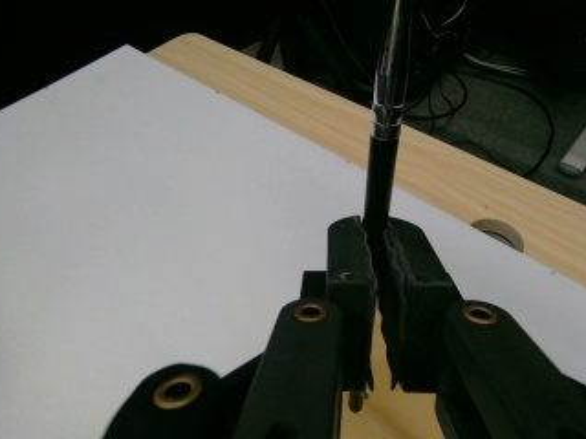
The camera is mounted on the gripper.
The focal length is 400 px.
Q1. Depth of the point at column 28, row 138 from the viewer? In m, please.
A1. ~0.478 m

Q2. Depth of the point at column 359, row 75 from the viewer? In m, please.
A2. ~1.479 m

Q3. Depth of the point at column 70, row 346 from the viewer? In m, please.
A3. ~0.307 m

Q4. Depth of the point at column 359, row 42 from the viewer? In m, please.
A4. ~1.397 m

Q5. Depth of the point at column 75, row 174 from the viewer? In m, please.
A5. ~0.426 m

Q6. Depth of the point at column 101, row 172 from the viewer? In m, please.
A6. ~0.421 m

